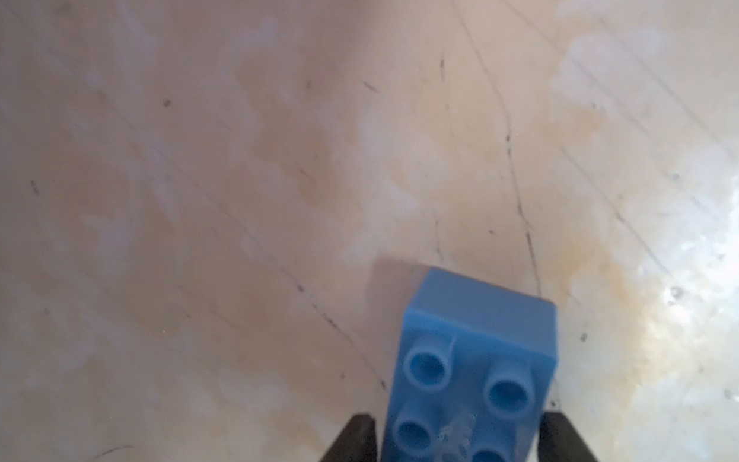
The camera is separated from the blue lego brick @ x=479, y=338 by 7.6 cm.
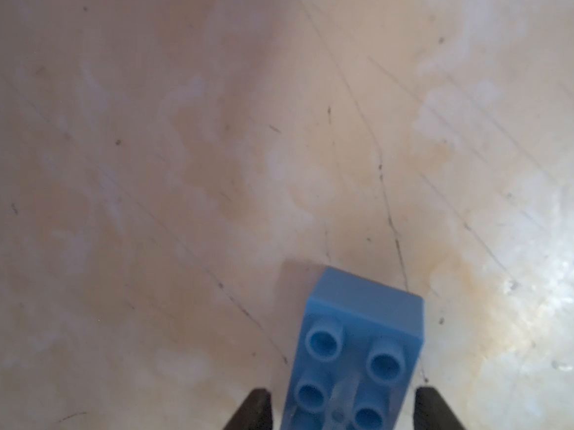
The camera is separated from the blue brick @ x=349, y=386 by 8.6 cm.
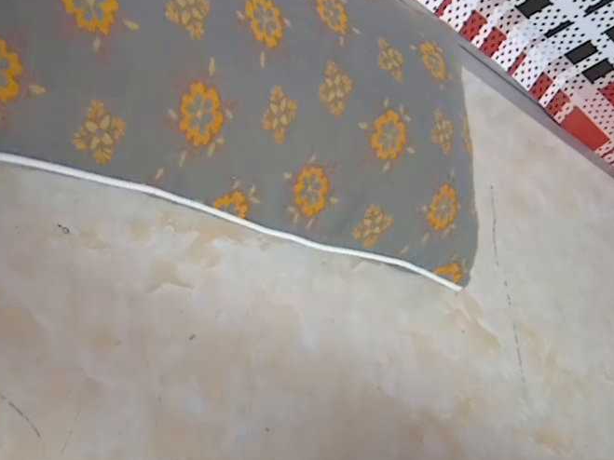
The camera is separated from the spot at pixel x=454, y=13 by 62.9 cm.
